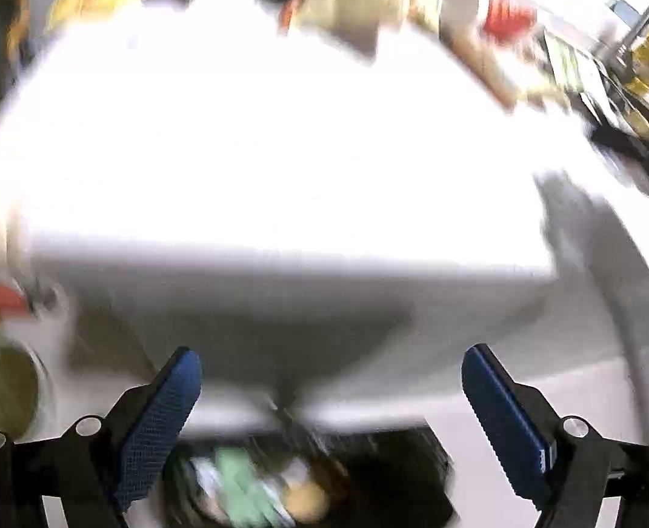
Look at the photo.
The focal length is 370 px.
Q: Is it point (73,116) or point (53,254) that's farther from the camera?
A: point (73,116)
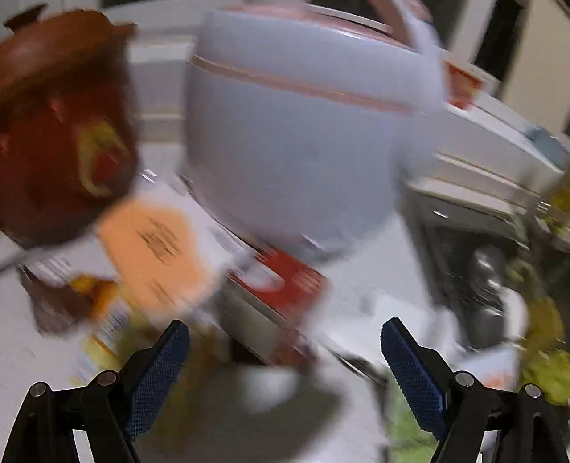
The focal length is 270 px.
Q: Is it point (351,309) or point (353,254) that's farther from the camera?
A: point (353,254)
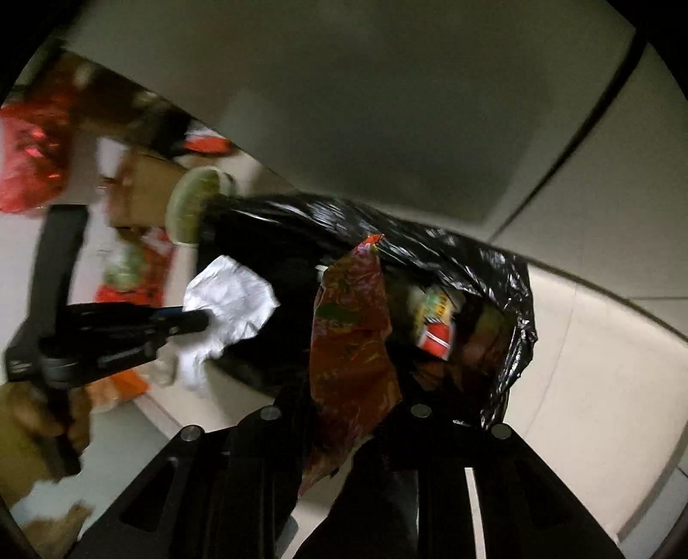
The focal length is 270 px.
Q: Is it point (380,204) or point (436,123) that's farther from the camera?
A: point (380,204)
